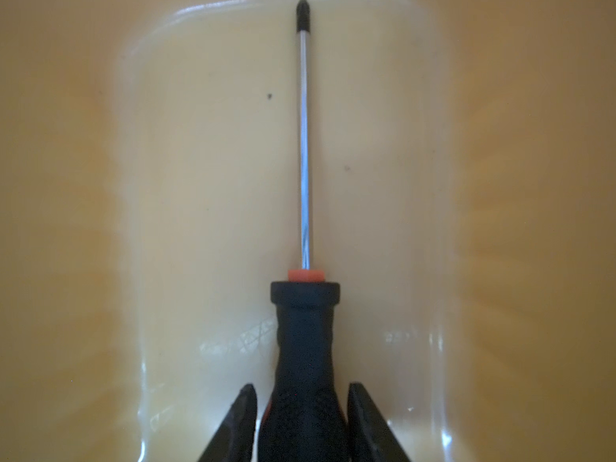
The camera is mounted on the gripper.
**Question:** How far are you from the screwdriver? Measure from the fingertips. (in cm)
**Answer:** about 1.7cm

